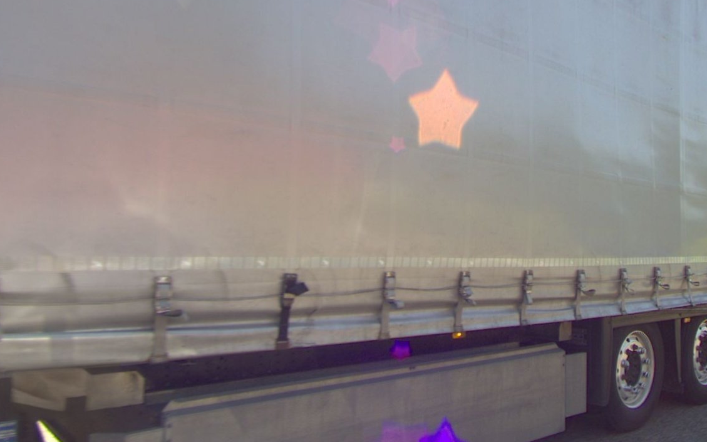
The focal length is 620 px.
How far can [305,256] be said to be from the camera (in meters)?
2.69

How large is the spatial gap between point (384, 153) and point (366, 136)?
12 cm

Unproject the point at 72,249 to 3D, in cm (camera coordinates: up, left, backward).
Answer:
(-9, 94, -216)

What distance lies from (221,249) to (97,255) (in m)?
0.48

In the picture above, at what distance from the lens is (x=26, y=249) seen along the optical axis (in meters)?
2.08

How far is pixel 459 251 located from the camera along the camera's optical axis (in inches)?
128

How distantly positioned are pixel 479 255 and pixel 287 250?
118 centimetres

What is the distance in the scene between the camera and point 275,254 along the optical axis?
8.56ft

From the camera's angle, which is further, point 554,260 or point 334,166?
point 554,260

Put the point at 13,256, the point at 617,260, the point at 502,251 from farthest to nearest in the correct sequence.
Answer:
1. the point at 617,260
2. the point at 502,251
3. the point at 13,256

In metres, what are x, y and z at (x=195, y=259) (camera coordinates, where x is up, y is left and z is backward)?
(-0.14, 0.60, -2.42)

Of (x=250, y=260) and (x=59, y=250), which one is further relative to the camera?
(x=250, y=260)

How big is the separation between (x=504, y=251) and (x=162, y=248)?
1.89m

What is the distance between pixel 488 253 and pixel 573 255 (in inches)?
34.8

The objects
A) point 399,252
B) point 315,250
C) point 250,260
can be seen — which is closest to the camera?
point 250,260

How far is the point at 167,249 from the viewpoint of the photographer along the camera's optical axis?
8.01 feet

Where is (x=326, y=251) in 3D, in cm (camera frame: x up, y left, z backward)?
(-13, 12, -276)

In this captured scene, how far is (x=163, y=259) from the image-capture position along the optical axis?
2.33m

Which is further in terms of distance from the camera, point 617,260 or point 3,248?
point 617,260

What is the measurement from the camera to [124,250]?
7.38ft

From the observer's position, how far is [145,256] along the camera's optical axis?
7.54 feet

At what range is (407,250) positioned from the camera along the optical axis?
3019 mm

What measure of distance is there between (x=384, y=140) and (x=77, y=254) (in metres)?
1.47
